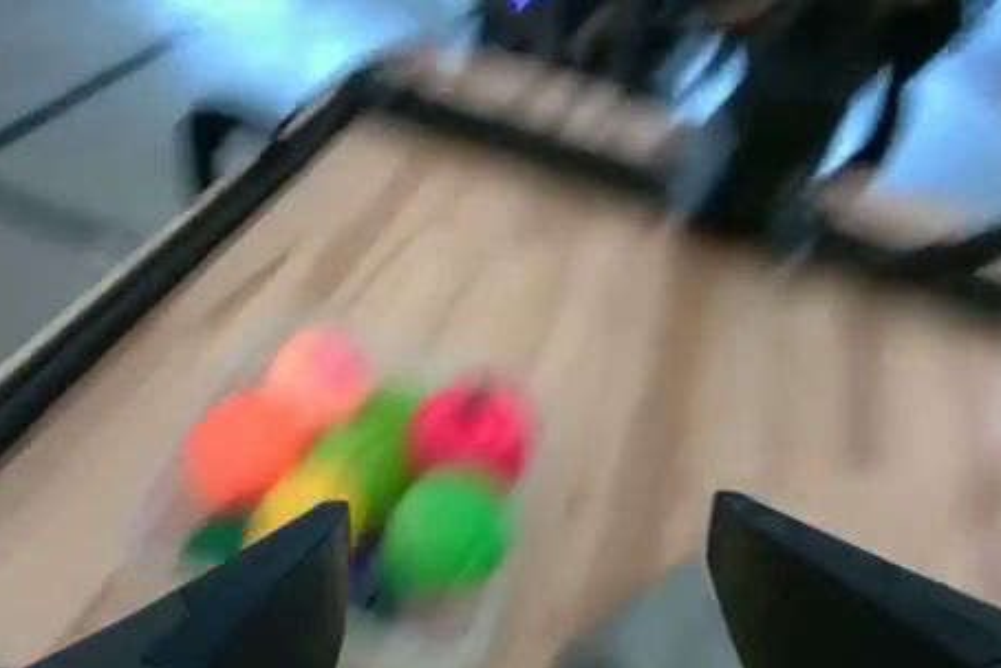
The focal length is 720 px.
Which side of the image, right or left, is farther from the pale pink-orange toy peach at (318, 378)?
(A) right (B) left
A
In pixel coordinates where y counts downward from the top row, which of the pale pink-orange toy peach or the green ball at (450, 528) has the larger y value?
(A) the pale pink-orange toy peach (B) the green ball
B
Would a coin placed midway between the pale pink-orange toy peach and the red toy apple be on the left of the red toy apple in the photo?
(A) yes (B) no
A
